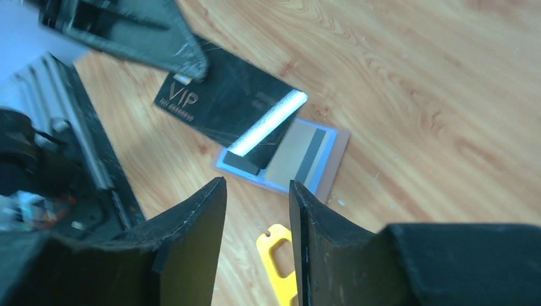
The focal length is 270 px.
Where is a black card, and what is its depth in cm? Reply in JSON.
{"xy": [220, 105], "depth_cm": 17.0}
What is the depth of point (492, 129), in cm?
30.7
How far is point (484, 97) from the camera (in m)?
0.32
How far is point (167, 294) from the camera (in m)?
0.07
